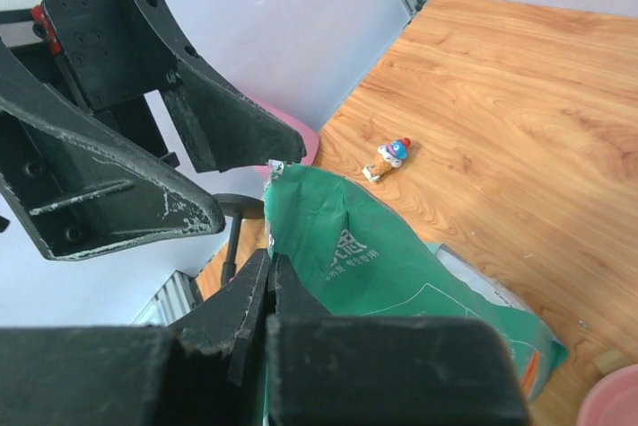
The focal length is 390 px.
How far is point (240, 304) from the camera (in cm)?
9.1
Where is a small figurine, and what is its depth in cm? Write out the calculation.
Location: (392, 152)
Edge pixels: (363, 173), (410, 142)
Apparent size = √((410 - 363)² + (173 - 142)²) = 56 px
Physical size ≈ 8.0 cm
Distance = focal length × physical size / apparent size = 390 × 8.0 / 56 = 55.7 cm
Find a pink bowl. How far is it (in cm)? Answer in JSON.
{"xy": [627, 402], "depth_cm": 30.0}
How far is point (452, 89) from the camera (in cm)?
56.9
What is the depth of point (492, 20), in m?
0.573
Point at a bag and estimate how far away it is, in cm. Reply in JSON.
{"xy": [371, 271], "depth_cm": 14.7}
